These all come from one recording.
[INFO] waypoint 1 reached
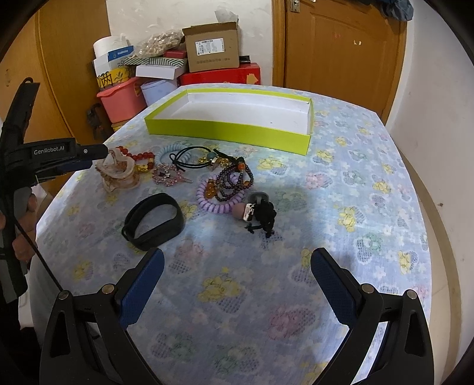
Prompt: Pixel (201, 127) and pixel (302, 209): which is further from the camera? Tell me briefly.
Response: Pixel (201, 127), it's more distant.

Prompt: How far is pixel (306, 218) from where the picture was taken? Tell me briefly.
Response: 0.172 meters, roughly.

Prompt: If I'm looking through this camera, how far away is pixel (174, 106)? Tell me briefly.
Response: The camera is 0.350 meters from pixel (174, 106).

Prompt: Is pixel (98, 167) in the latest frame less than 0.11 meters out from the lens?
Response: No

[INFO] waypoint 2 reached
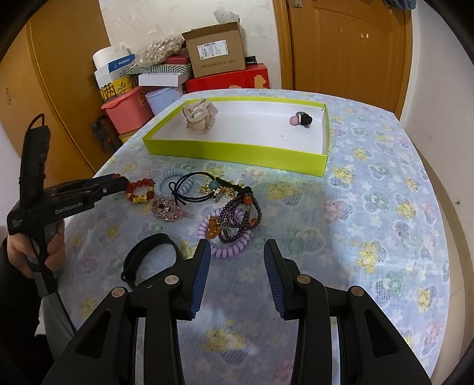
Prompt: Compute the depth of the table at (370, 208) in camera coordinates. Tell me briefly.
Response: Somewhere near 0.161 meters.

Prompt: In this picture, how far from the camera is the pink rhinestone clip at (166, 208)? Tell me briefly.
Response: Close to 0.197 meters.

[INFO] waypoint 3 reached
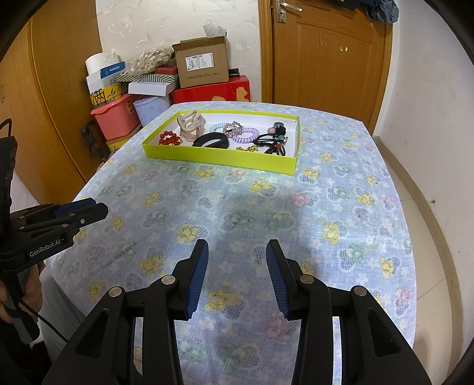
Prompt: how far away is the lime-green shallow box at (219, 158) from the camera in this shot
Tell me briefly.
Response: The depth is 0.282 meters.

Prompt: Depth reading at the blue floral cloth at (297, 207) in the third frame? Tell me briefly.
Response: Around 0.224 meters.

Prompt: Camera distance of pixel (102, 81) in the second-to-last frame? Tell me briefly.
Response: I'd say 0.599 meters.

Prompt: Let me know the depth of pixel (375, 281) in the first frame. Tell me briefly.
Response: It's roughly 0.119 meters from the lens.

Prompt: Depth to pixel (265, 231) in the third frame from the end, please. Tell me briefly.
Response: Its depth is about 0.159 meters.

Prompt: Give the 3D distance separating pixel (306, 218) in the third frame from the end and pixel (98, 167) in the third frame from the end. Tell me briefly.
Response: That's roughly 0.264 meters.

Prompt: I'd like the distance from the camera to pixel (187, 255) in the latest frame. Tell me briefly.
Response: Maybe 0.189 meters.

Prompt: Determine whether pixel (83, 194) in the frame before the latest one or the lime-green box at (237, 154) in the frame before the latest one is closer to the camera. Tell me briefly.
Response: That would be pixel (83, 194) in the frame before the latest one.

